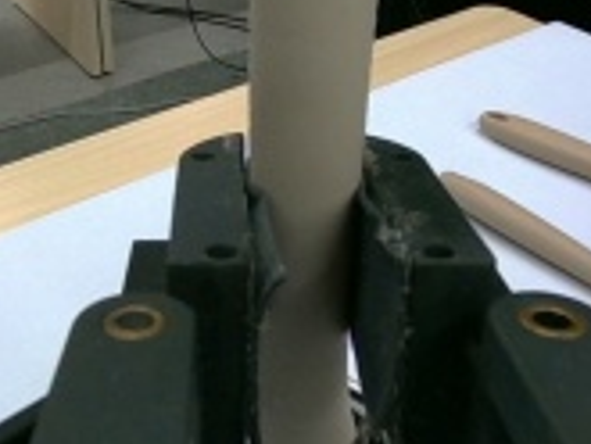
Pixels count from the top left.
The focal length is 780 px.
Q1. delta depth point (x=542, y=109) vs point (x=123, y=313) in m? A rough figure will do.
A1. 0.47 m.

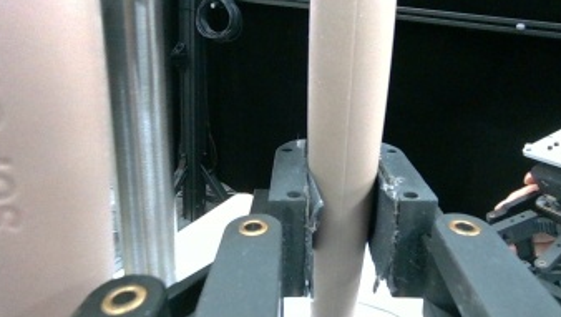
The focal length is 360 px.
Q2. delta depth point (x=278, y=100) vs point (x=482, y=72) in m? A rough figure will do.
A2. 0.38 m.

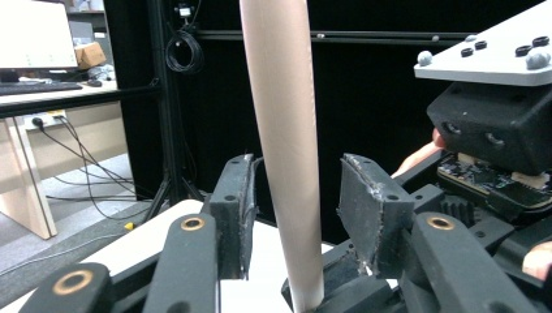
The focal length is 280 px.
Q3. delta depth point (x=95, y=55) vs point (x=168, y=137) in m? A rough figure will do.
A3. 0.40 m.

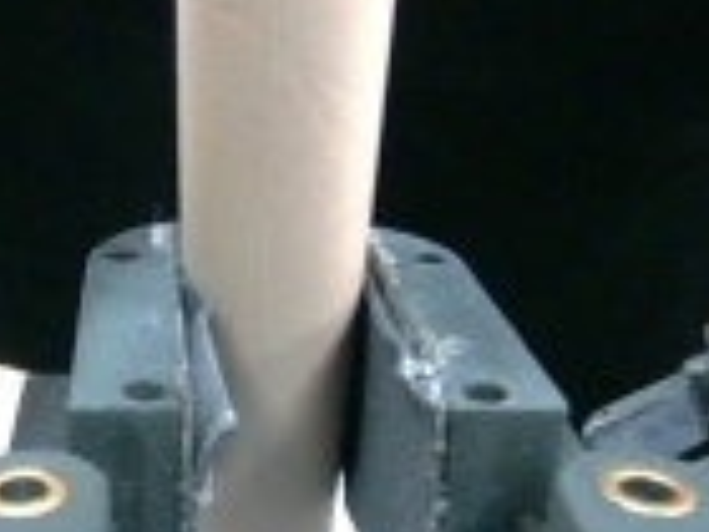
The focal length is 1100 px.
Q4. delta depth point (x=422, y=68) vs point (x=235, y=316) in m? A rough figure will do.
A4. 1.16 m.

